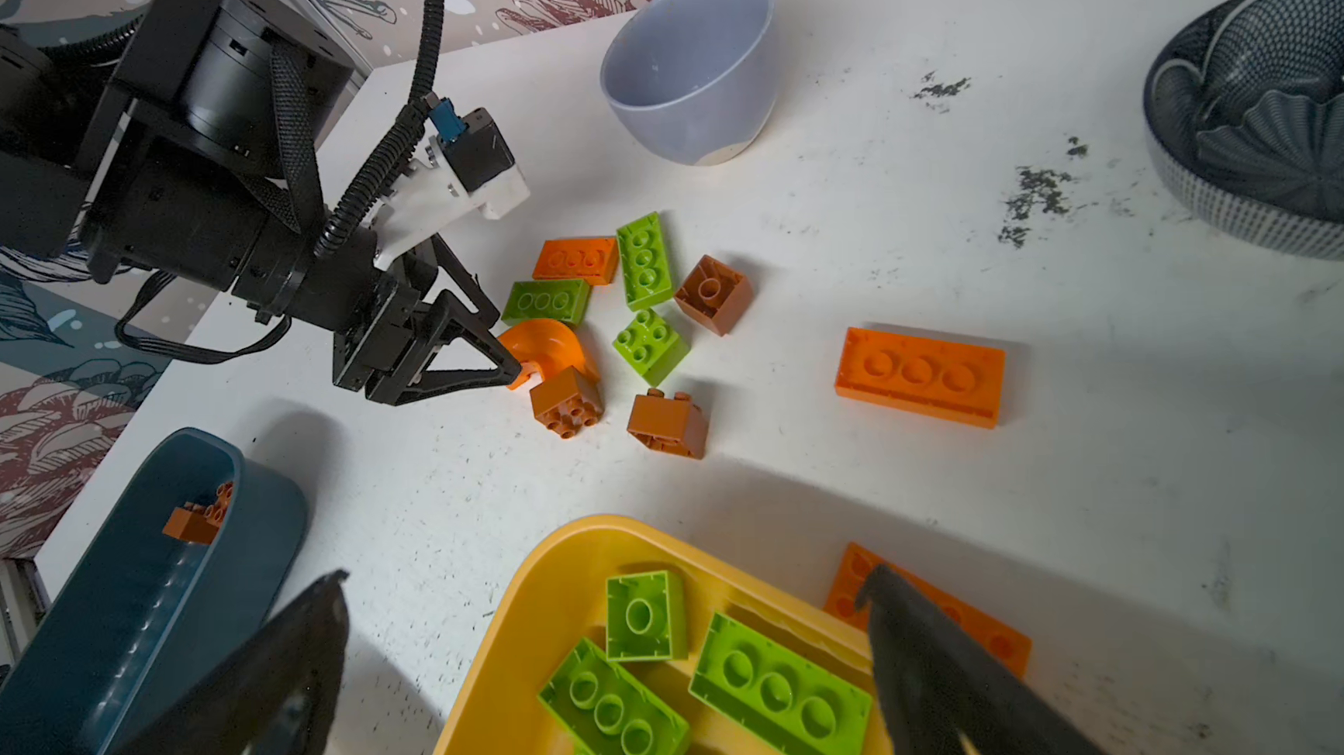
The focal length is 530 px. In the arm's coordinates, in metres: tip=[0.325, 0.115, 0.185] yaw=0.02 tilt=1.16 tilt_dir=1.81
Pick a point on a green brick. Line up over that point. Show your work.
Green brick: pixel (799, 708)
Going straight down, the gripper lands at: (787, 661)
Offset right in the picture ≈ 0.003 m
Offset up in the picture ≈ -0.014 m
Picture right, in the arm's axes = (cos(yaw), sin(yaw)) = (cos(0.02), sin(0.02)) = (1.000, 0.020)
Picture up, in the arm's axes = (-sin(yaw), cos(yaw)) = (-0.020, 1.000)
Move = offset right × picture right + offset up × picture up = 0.003 × (1.000, 0.020) + (-0.014) × (-0.020, 1.000) = (0.003, -0.014) m
Goal = tip + move = (0.325, 0.115) + (0.003, -0.014) = (0.328, 0.101) m
Length of the move = √(0.003² + (-0.014)²) = 0.014 m
Already lined up (within 0.02 m)? 0.014 < 0.02, so yes
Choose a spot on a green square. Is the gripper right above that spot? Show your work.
Green square: pixel (644, 598)
Going straight down, the gripper lands at: (787, 661)
Offset right in the picture ≈ -0.055 m
Offset up in the picture ≈ 0.024 m
Picture right, in the arm's axes = (cos(yaw), sin(yaw)) = (cos(0.02), sin(0.02)) = (1.000, 0.020)
Picture up, in the arm's axes = (-sin(yaw), cos(yaw)) = (-0.020, 1.000)
Move = offset right × picture right + offset up × picture up = -0.055 × (1.000, 0.020) + 0.024 × (-0.020, 1.000) = (-0.055, 0.023) m
Goal = tip + move = (0.325, 0.115) + (-0.055, 0.023) = (0.270, 0.138) m
Length of the move = √((-0.055)² + 0.023²) = 0.060 m
Lined up (within 0.02 m)? 0.060 ≥ 0.02, so no
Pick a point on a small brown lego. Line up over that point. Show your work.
Small brown lego: pixel (670, 427)
Going straight down, the gripper lands at: (787, 661)
Offset right in the picture ≈ -0.033 m
Offset up in the picture ≈ 0.093 m
Picture right, in the arm's axes = (cos(yaw), sin(yaw)) = (cos(0.02), sin(0.02)) = (1.000, 0.020)
Picture up, in the arm's axes = (-sin(yaw), cos(yaw)) = (-0.020, 1.000)
Move = offset right × picture right + offset up × picture up = -0.033 × (1.000, 0.020) + 0.093 × (-0.020, 1.000) = (-0.035, 0.092) m
Goal = tip + move = (0.325, 0.115) + (-0.035, 0.092) = (0.290, 0.207) m
Length of the move = √((-0.035)² + 0.092²) = 0.098 m
Already lined up (within 0.02 m)? 0.098 ≥ 0.02, so no
